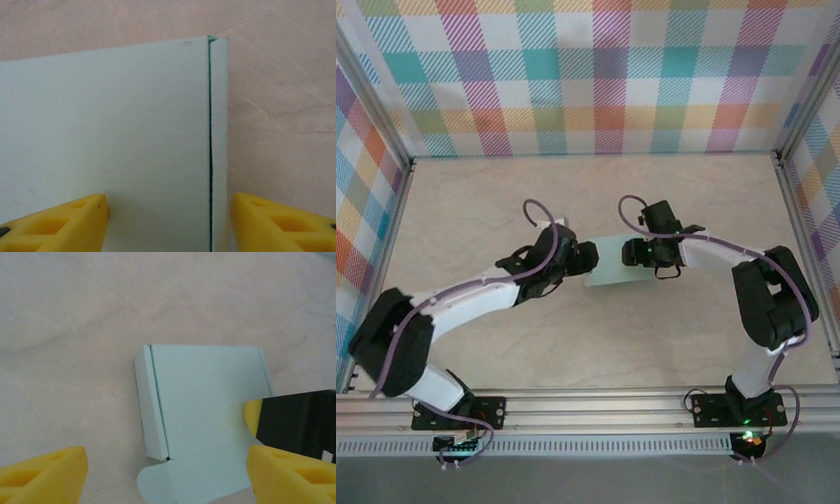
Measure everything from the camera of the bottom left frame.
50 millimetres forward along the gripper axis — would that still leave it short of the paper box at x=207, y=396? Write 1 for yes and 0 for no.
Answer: 1
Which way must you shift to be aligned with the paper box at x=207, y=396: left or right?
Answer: Right
